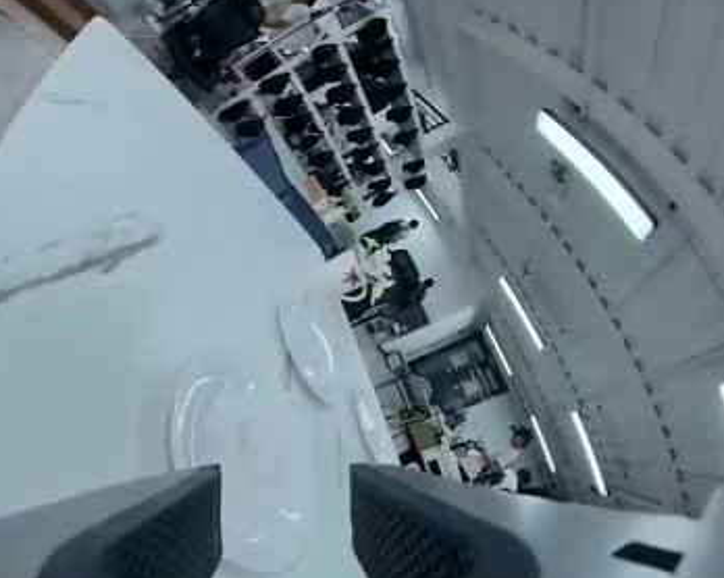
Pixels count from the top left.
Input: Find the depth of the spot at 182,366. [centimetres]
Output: About 17 cm
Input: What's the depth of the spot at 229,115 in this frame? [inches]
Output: About 85 in
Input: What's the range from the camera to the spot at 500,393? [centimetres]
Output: About 464 cm
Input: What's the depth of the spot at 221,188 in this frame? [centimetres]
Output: About 38 cm
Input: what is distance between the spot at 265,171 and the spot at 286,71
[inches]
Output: About 37 in
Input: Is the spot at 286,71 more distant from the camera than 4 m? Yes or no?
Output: No
